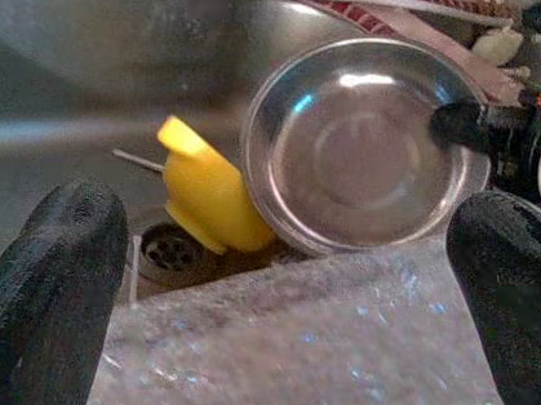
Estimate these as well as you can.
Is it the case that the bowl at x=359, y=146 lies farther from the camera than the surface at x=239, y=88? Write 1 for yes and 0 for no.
0
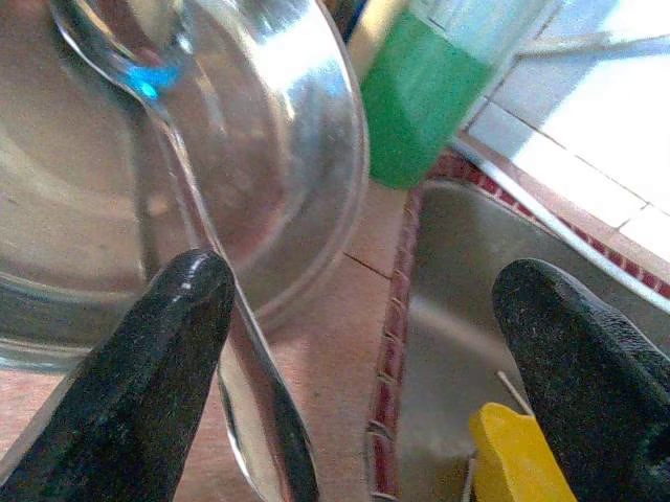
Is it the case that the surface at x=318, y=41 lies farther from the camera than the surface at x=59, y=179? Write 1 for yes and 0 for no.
1
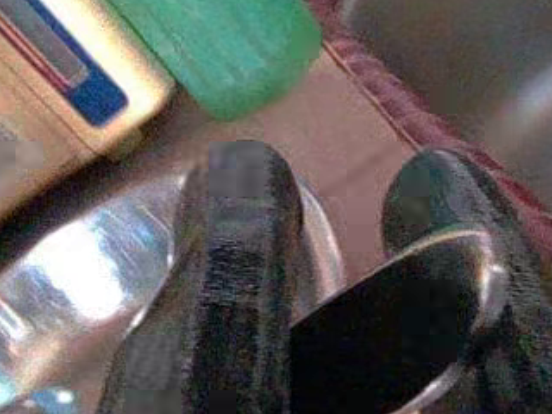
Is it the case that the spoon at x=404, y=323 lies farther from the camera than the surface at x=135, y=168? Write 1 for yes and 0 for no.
0
